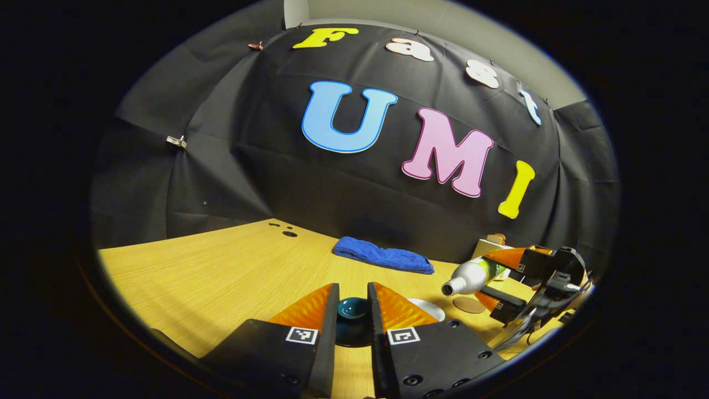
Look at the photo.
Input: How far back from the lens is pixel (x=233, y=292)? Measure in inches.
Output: 7.3
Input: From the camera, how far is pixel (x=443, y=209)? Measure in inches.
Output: 26.7
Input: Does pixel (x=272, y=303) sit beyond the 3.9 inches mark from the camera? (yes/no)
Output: yes
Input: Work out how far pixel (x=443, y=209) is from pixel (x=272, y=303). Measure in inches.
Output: 27.1
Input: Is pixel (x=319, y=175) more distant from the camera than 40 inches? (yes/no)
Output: no
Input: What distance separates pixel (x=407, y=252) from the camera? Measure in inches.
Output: 27.0
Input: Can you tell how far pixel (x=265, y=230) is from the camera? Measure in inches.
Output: 21.8
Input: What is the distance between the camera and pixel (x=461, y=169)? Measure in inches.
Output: 25.3
